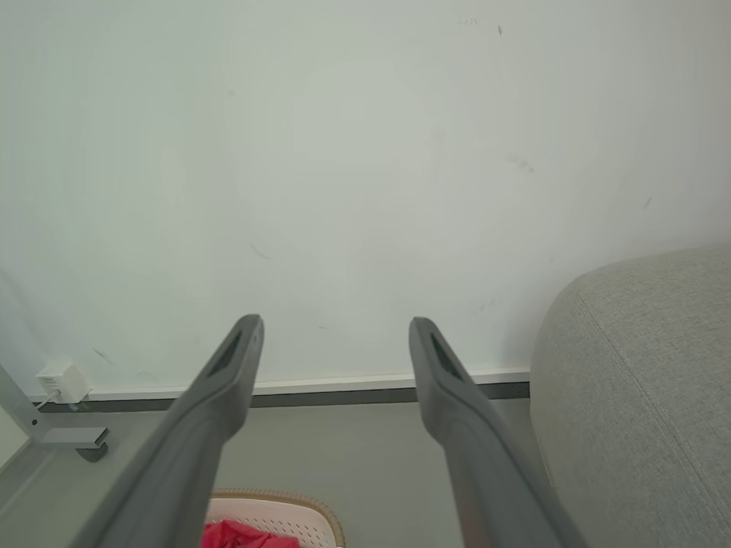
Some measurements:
[INFO] nearer item, pixel 724,399 vs pixel 528,236: pixel 724,399
[INFO] Distance (pixel 654,462, pixel 209,387): 12.4 inches
[INFO] measured depth of pixel 654,462: 10.0 inches
[INFO] pixel 371,179 depth estimate: 22.3 inches
[INFO] lens-to-pixel 254,206 distance: 23.9 inches
